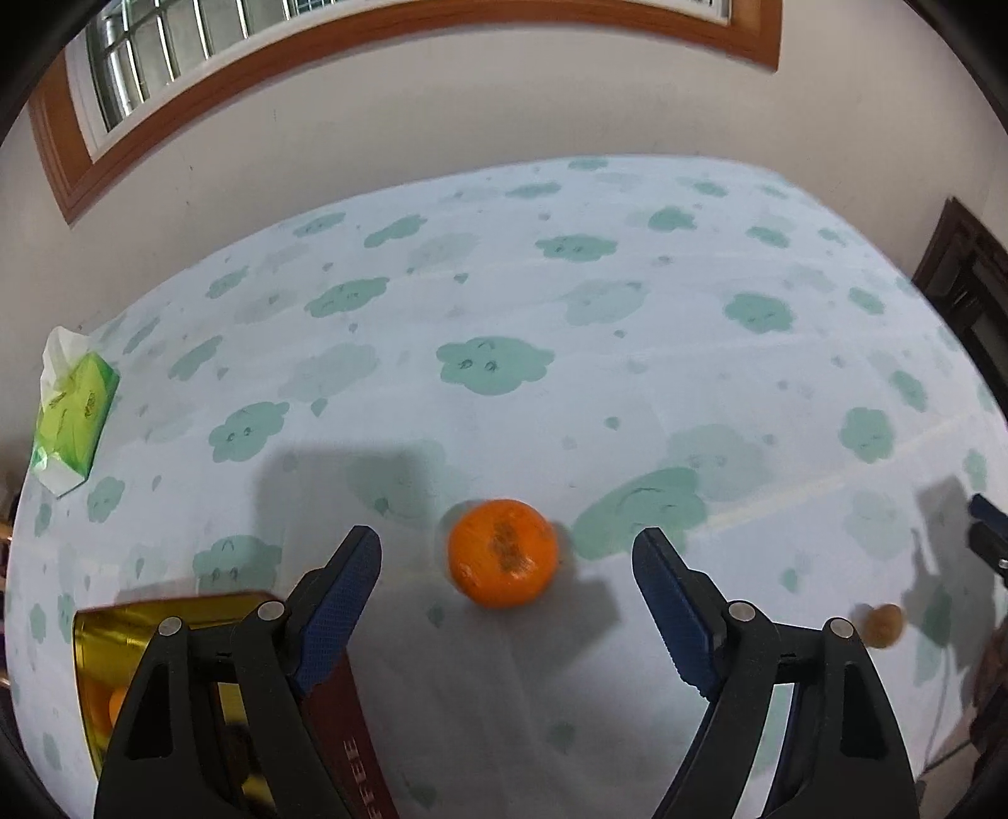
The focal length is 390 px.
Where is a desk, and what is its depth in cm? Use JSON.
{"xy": [630, 353], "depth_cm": 21.7}
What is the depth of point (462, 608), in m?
0.147
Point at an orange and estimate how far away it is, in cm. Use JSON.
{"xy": [503, 553], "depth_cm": 12.9}
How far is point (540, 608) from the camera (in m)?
0.145
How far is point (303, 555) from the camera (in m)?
0.162
